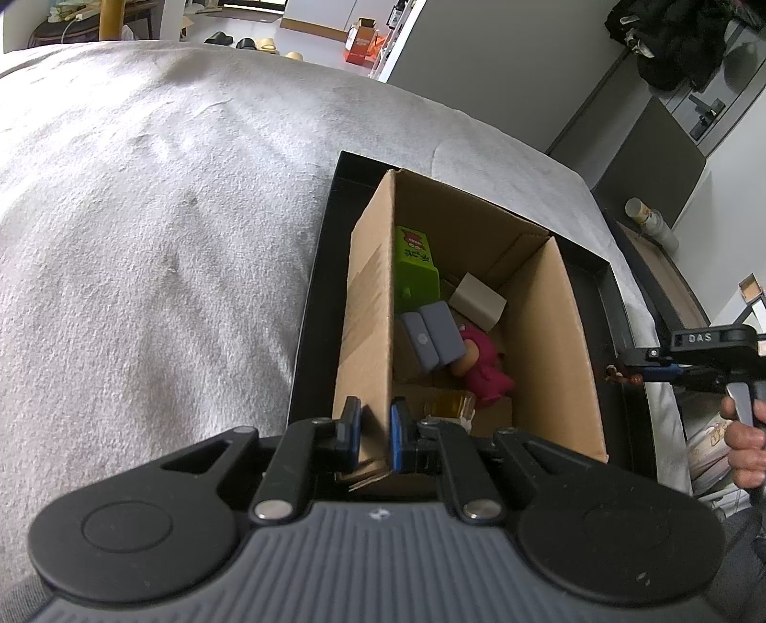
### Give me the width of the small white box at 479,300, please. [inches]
1.8 in

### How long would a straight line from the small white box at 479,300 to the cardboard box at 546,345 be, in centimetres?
7.2 cm

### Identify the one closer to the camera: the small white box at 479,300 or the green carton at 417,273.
the green carton

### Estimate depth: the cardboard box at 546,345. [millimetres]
254 mm

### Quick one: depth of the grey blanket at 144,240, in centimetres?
24.2 cm

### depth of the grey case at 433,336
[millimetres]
237 mm

